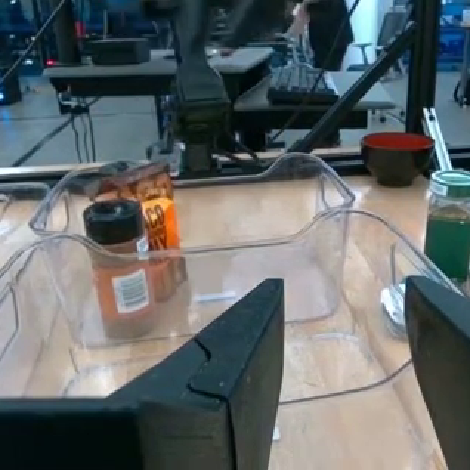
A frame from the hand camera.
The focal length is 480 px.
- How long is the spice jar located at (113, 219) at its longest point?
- I'd put the spice jar located at (113, 219) at 4.5 in.
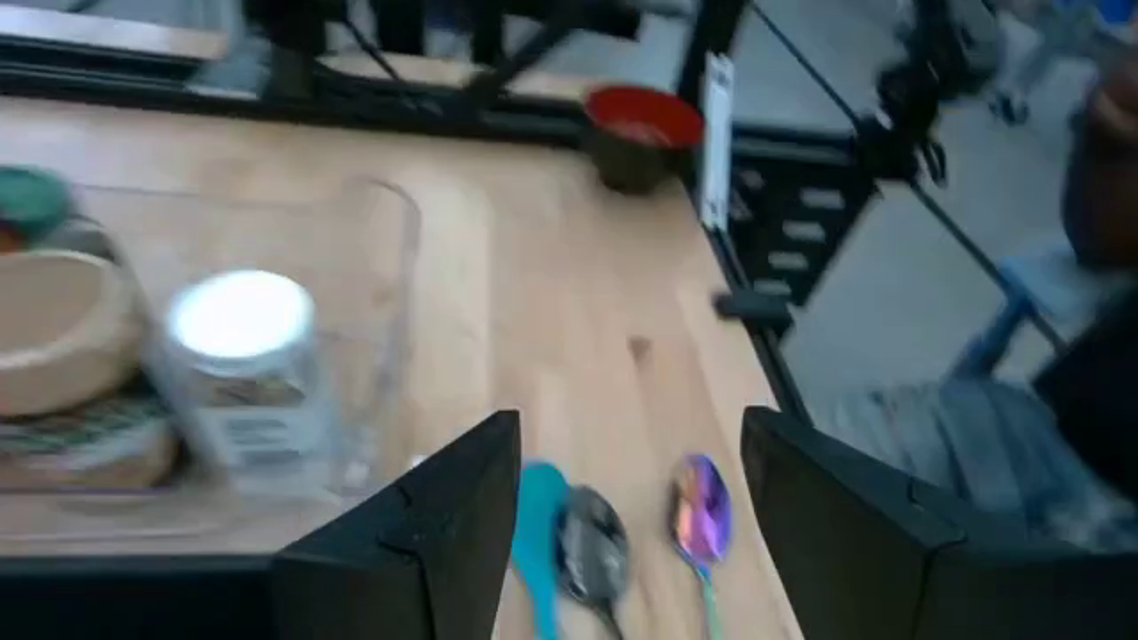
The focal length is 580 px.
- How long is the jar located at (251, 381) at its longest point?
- I'd put the jar located at (251, 381) at 3.2 in.
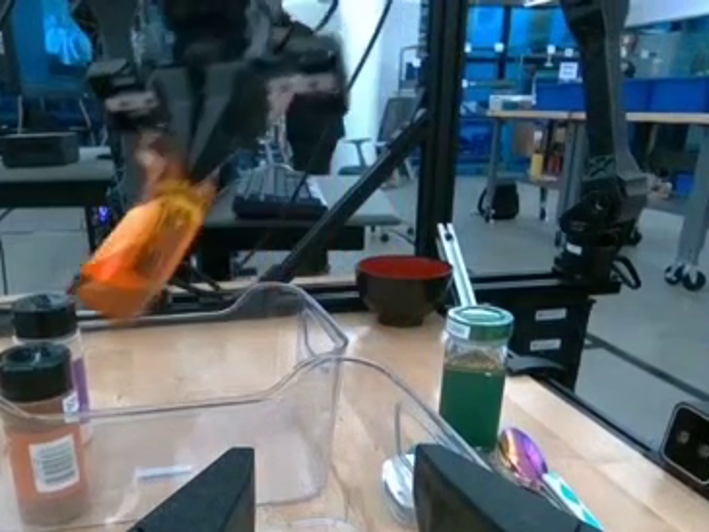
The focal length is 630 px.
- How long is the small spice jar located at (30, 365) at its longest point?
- I'd put the small spice jar located at (30, 365) at 4.5 in.
